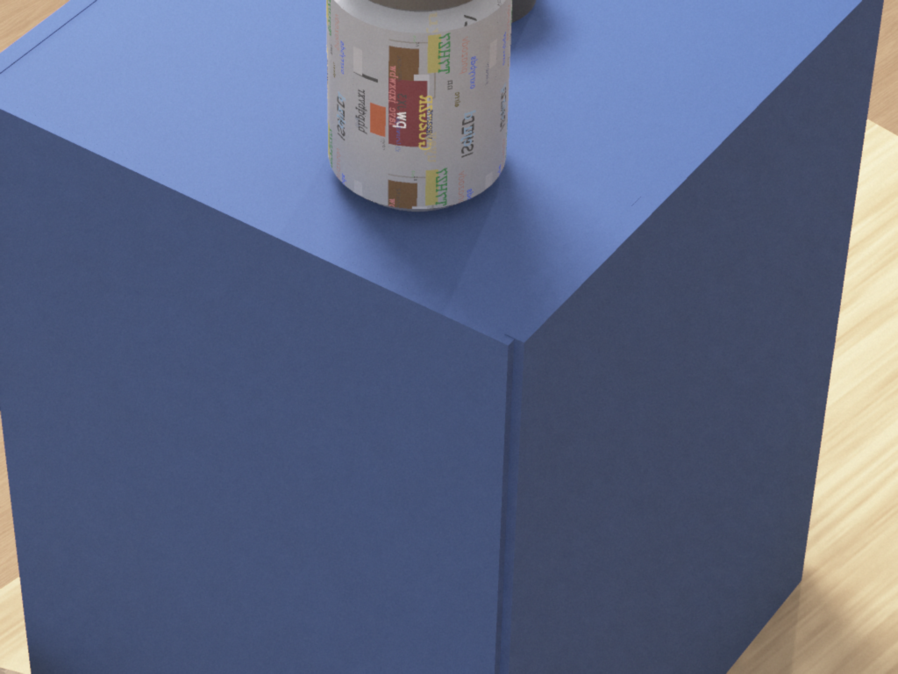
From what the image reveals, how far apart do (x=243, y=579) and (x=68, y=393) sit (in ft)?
0.31

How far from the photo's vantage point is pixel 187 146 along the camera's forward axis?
1.01 meters

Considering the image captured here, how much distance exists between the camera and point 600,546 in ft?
3.53

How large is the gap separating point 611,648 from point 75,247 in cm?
25.8

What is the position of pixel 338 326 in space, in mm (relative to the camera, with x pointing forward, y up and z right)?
(987, 4, -36)

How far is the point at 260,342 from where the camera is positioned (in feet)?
3.34

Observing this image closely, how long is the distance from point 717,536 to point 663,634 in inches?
1.78

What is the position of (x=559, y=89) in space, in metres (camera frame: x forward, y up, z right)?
(1.041, 0.086, 0.038)

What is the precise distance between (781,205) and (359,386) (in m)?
0.19

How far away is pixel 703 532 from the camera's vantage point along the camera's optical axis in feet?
3.84

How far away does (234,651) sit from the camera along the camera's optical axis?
113.9cm

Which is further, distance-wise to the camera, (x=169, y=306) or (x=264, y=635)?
(x=264, y=635)

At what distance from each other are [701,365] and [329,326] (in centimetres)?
16.7

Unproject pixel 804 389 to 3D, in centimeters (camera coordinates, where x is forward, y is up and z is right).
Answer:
(120.8, -2.1, 14.4)

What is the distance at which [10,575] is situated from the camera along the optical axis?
2582 mm

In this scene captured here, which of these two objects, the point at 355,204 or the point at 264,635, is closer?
the point at 355,204

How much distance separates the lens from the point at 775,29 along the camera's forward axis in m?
1.07

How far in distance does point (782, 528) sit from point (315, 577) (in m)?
0.26

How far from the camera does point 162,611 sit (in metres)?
1.15

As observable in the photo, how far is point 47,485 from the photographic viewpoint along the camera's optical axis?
1149mm
